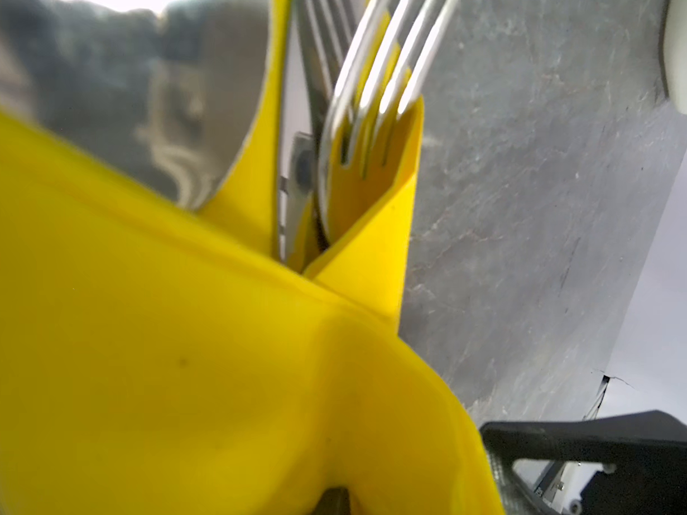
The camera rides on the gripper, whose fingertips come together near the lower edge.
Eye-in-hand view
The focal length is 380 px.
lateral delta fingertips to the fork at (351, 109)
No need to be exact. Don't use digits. left: nine millimetres
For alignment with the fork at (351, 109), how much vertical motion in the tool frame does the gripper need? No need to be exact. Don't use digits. up: eighty-five millimetres
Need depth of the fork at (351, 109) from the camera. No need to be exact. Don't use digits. seventy-three millimetres
